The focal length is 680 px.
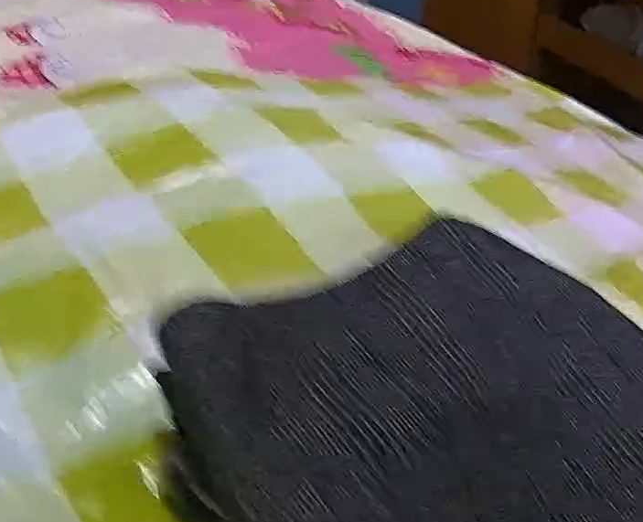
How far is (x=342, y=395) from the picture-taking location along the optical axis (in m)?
0.229

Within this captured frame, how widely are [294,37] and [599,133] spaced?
0.352 m

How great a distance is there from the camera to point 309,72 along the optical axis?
0.662 meters

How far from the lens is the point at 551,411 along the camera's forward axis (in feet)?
0.829

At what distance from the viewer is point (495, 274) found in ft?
1.014

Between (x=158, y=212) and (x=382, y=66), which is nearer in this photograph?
(x=158, y=212)

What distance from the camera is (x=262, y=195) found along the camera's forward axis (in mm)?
395

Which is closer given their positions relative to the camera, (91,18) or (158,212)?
(158,212)

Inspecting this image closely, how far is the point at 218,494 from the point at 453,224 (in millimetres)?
198

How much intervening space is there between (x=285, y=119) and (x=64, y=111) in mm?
157

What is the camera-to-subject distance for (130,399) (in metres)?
0.264

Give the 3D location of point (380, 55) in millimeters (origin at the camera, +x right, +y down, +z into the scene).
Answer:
(75, -246, 789)

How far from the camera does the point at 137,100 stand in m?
0.476

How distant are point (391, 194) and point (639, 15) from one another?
37.97 inches

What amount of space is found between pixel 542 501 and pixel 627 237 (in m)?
0.308

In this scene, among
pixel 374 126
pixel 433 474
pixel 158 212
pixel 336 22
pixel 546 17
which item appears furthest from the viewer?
pixel 546 17

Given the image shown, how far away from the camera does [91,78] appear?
0.538 m

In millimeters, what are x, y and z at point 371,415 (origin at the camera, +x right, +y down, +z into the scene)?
(17, 51, 224)

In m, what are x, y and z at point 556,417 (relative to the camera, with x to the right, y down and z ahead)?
(0.093, 0.057, 0.251)

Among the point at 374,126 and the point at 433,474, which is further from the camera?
the point at 374,126

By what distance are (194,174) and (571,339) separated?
0.235 metres

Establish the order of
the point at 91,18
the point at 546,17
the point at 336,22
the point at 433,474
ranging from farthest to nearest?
1. the point at 546,17
2. the point at 336,22
3. the point at 91,18
4. the point at 433,474

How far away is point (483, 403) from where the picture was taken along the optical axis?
0.246 meters
